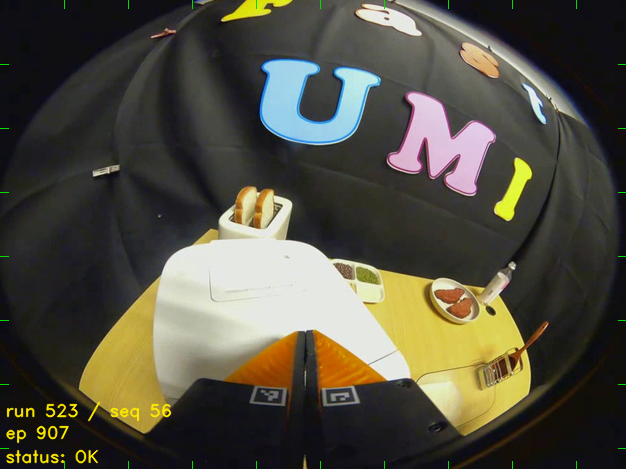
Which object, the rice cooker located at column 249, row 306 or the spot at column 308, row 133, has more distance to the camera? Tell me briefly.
The spot at column 308, row 133 is the farther one.
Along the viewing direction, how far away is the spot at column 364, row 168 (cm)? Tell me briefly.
About 55.9 cm from the camera.
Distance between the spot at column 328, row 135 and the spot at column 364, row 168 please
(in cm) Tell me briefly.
My estimate is 14.6 cm.
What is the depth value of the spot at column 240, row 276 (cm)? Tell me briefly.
22.1 cm.
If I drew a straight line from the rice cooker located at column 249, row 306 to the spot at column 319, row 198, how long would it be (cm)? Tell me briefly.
47.6 cm
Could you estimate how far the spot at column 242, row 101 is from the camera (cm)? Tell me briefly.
Looks like 45.6 cm.
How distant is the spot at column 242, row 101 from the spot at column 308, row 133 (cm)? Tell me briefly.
Straight line: 22.6 cm.
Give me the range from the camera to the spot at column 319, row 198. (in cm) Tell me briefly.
Maybe 61.0 cm.
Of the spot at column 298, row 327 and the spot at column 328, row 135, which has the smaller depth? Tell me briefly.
The spot at column 298, row 327 is closest.
